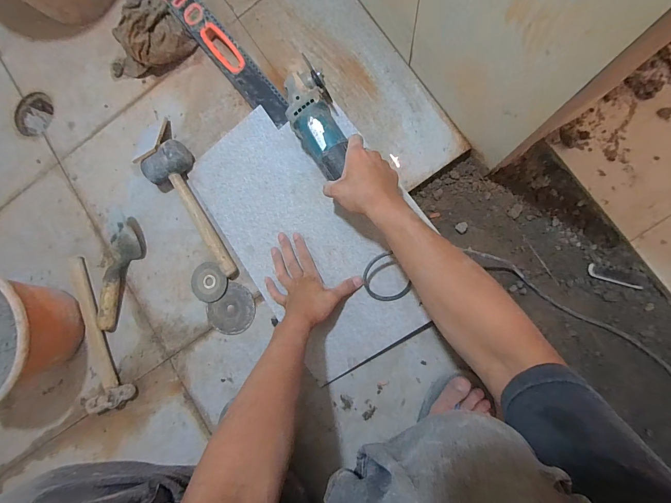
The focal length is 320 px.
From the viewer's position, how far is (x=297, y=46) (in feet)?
2.089

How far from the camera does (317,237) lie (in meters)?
0.584

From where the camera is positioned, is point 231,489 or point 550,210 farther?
point 550,210

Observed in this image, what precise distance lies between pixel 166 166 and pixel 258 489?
557 mm

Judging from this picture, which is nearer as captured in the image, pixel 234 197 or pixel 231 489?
pixel 231 489

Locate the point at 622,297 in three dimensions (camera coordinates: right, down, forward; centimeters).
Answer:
(49.8, 8.0, 55.5)

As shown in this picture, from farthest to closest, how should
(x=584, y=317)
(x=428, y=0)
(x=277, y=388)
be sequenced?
(x=584, y=317) → (x=428, y=0) → (x=277, y=388)

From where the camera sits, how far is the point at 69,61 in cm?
72.0

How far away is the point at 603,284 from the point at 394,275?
14.57 inches

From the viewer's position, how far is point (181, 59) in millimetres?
671

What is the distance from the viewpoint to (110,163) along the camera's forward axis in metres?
0.687

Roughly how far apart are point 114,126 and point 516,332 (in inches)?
32.81

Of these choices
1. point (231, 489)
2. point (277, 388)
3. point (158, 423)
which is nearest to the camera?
point (231, 489)

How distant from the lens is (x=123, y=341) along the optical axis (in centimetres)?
66.9

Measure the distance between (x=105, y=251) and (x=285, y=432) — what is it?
22.82 inches

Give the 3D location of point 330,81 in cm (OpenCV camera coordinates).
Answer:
(-1.0, -33.1, 62.1)

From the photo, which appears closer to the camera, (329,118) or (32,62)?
(329,118)

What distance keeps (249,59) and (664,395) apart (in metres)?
0.950

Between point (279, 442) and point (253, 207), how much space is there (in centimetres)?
40.8

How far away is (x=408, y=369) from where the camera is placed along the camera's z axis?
0.572 metres

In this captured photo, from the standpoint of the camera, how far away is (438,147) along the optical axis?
585 mm

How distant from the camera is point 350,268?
1.868 feet

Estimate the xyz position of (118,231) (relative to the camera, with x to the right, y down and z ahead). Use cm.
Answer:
(-43.6, -4.0, 64.2)
